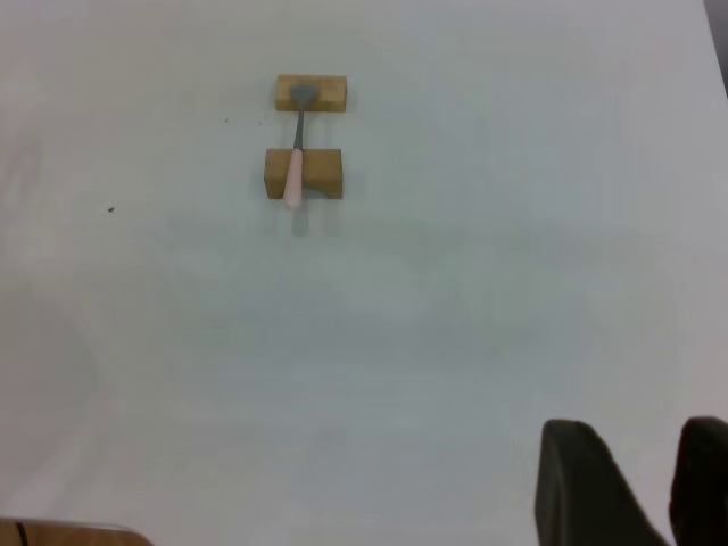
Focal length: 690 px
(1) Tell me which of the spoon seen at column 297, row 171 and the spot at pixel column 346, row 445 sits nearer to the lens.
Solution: the spot at pixel column 346, row 445
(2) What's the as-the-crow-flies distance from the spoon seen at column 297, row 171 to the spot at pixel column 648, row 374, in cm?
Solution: 30.1 centimetres
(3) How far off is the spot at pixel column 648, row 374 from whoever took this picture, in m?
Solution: 0.501 metres
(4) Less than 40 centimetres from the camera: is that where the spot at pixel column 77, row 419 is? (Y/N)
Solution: N
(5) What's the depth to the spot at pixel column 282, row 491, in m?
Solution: 0.455 metres
